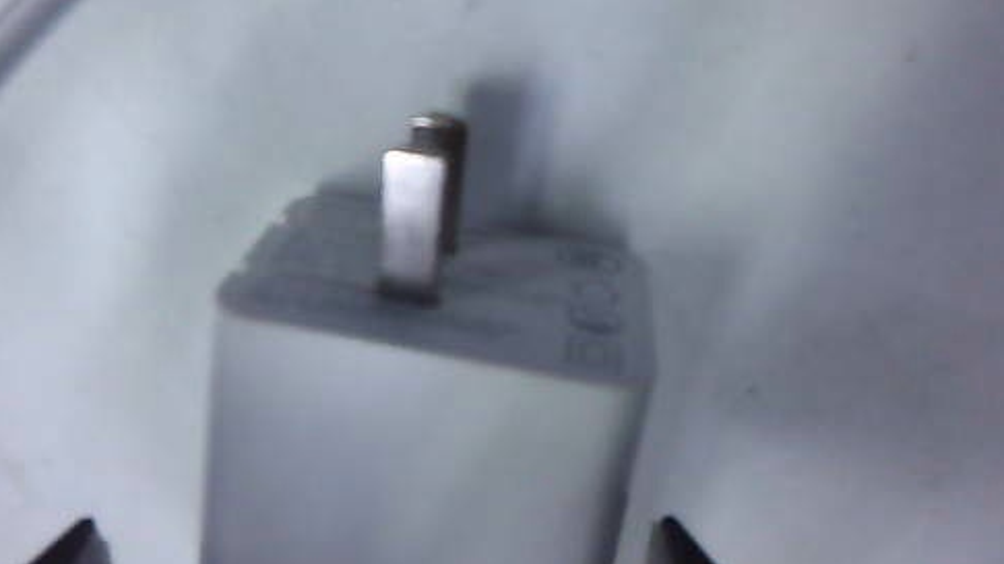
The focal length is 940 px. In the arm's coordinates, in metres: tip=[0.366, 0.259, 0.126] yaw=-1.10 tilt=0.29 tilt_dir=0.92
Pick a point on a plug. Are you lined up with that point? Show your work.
Plug: at (428, 387)
Spot straight below the gripper: (378, 523)
Error right in the picture ≈ 0.006 m
Error up in the picture ≈ 0.019 m
Picture right, in the arm's axes = (cos(yaw), sin(yaw)) = (cos(-1.10), sin(-1.10)) = (0.454, -0.891)
Picture up, in the arm's axes = (-sin(yaw), cos(yaw)) = (0.891, 0.454)
Move = error right × picture right + error up × picture up = 0.006 × (0.454, -0.891) + 0.019 × (0.891, 0.454) = (0.020, 0.003) m
Target = tip + move = (0.366, 0.259) + (0.020, 0.003) = (0.386, 0.262) m
Length of the move = √(0.020² + 0.003²) = 0.02022 m
Lined up (within 0.02 m)? 0.02022 ≥ 0.02, so no
